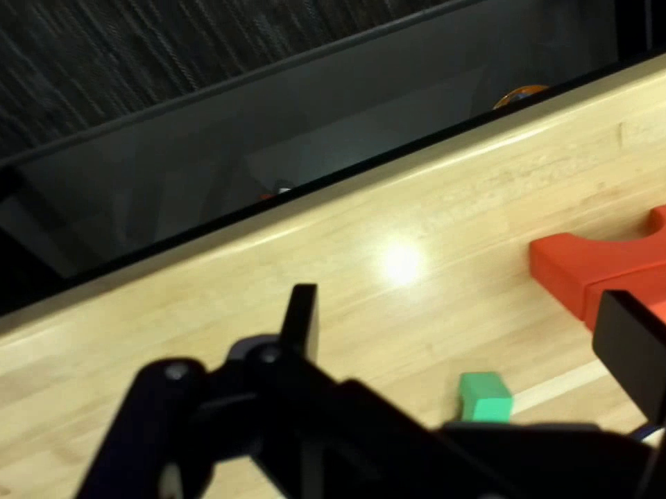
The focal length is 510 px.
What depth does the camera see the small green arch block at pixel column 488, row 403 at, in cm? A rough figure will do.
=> 44 centimeters
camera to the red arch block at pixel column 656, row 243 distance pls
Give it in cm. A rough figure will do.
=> 38 centimeters
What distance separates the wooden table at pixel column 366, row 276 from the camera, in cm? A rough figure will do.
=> 41 centimeters
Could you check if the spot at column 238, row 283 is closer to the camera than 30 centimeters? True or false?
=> False
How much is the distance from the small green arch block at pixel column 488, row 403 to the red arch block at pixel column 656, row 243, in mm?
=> 191 millimeters
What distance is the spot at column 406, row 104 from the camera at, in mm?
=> 1343 millimeters
